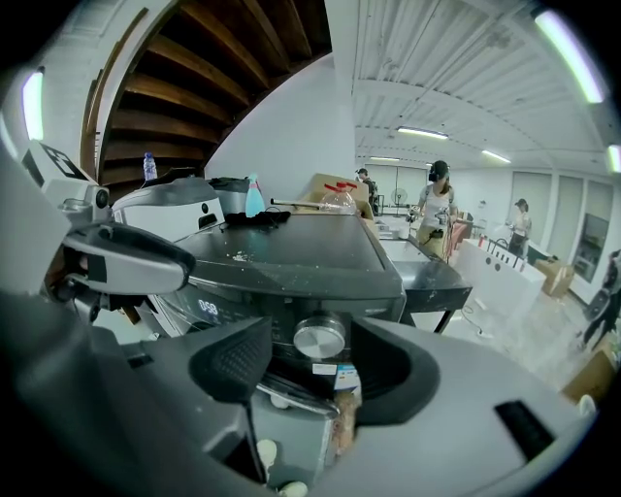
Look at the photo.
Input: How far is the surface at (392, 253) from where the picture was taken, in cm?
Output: It's about 94cm away.
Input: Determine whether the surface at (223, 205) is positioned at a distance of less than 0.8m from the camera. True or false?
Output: False
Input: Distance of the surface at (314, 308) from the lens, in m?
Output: I'd say 0.16m.
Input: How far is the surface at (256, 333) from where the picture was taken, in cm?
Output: Somewhere near 8cm.
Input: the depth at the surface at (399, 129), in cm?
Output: 227cm, roughly.
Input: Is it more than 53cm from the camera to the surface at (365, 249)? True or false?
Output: False
